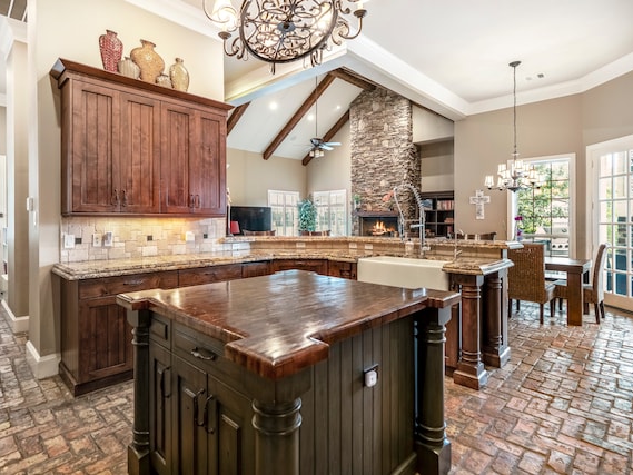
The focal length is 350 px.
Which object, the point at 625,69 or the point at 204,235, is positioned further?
the point at 625,69

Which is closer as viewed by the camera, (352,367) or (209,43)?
(352,367)

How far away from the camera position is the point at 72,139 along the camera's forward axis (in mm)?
2751

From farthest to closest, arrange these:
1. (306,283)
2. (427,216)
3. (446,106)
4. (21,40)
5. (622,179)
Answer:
(427,216) → (446,106) → (622,179) → (21,40) → (306,283)

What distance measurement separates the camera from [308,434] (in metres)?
1.25

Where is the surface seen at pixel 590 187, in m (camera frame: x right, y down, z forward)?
(4.40, -0.81, 5.87)

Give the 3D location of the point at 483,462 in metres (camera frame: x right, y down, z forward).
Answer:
(0.89, 1.21, 1.93)

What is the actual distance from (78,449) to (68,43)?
3.19 meters

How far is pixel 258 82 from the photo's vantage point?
17.2 feet

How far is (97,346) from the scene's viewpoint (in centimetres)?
258

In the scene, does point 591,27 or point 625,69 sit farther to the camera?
point 625,69

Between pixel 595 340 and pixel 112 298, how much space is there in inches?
186

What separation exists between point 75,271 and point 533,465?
10.2 feet

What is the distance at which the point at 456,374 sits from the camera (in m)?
2.87

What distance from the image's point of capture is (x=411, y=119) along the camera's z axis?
28.9 feet

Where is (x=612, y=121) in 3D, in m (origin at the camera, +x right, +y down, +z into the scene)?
(4.50, -1.77, 5.56)

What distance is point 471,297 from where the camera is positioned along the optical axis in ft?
9.16

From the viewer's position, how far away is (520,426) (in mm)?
2270

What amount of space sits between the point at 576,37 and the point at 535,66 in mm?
869

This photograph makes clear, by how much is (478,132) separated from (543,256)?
4018 millimetres

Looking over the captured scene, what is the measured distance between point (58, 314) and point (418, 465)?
3.00 metres

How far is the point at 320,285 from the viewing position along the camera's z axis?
2.04 metres

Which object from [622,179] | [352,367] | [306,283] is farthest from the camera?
[622,179]
